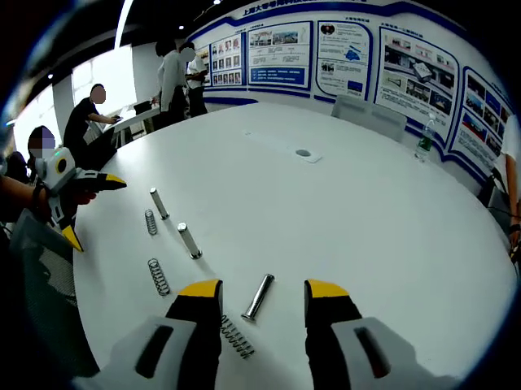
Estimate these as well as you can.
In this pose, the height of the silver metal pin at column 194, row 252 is 5.8 centimetres.
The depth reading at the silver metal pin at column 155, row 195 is 22.2 centimetres.
